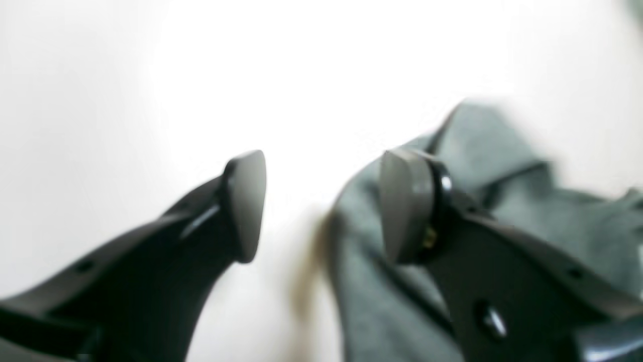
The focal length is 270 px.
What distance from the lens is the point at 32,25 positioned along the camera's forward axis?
0.11 metres

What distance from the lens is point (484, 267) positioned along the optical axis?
6.7 centimetres

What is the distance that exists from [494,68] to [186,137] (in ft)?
0.86

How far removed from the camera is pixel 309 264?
15.1 cm

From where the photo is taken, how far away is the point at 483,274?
68 mm

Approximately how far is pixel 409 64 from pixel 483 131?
0.09 metres

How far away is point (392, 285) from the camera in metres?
0.17

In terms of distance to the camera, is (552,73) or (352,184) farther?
(552,73)

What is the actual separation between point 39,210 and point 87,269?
8.8 centimetres

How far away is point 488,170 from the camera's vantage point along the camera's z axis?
22.5cm

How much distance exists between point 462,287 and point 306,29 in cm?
16.6

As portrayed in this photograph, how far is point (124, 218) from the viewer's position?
118 mm

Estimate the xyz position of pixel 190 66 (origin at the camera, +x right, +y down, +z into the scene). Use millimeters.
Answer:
(-69, -59, 137)

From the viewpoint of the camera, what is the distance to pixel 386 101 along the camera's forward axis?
0.627ft

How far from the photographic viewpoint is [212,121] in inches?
5.49

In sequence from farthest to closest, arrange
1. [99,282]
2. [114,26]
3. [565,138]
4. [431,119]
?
1. [565,138]
2. [431,119]
3. [114,26]
4. [99,282]

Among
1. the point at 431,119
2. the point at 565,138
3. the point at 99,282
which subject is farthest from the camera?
the point at 565,138

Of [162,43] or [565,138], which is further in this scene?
[565,138]

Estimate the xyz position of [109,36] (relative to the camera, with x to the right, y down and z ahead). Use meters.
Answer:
(-0.100, -0.068, 0.124)

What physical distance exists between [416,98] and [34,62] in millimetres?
211

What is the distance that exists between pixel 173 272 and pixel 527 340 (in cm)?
8.0

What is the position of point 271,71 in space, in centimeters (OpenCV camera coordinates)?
(-3.2, -6.5, 15.8)

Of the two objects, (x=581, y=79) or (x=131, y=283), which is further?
(x=581, y=79)
